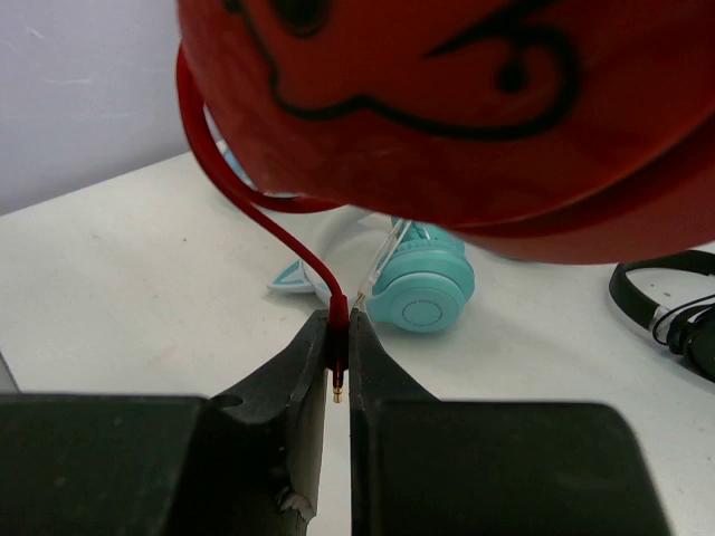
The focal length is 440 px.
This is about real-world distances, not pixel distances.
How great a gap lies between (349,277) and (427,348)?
0.407ft

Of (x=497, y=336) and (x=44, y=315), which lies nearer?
(x=497, y=336)

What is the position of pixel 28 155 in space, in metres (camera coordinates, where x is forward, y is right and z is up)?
(0.612, -0.466, 0.168)

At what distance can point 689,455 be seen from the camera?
0.30m

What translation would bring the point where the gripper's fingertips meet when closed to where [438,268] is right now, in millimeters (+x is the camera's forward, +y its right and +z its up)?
(203, 71, 21)

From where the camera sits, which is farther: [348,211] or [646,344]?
[348,211]

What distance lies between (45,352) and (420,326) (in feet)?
1.11

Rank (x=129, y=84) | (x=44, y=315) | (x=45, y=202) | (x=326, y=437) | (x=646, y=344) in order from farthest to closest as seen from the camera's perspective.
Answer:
(x=129, y=84), (x=45, y=202), (x=44, y=315), (x=646, y=344), (x=326, y=437)

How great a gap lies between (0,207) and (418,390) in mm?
750

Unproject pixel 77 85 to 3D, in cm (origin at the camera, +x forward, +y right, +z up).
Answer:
(62.0, -40.2, 27.1)

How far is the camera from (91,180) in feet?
2.25

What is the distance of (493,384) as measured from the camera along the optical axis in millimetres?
350

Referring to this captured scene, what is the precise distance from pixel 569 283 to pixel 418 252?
189mm

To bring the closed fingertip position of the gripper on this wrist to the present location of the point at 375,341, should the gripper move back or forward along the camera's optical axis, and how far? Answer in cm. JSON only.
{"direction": "back", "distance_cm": 3.3}

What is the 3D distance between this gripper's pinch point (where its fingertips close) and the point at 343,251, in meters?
0.35

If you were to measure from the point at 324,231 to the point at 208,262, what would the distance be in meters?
0.14

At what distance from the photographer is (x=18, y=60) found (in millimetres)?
564

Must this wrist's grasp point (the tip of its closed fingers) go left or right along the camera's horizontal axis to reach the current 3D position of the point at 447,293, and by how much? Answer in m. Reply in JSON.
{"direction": "right", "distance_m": 0.078}

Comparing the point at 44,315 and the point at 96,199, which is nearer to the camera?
the point at 44,315

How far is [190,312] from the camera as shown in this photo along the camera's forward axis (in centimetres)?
42.9

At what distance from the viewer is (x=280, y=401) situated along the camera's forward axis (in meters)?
0.07

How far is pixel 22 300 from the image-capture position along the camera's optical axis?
451mm

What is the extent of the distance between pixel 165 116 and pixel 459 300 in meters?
0.62

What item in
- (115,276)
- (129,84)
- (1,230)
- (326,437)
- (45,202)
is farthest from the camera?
(129,84)

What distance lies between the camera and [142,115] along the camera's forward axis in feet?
2.29

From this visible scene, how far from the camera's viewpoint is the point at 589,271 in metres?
0.46

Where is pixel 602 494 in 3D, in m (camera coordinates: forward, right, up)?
(0.030, 0.017, -0.015)
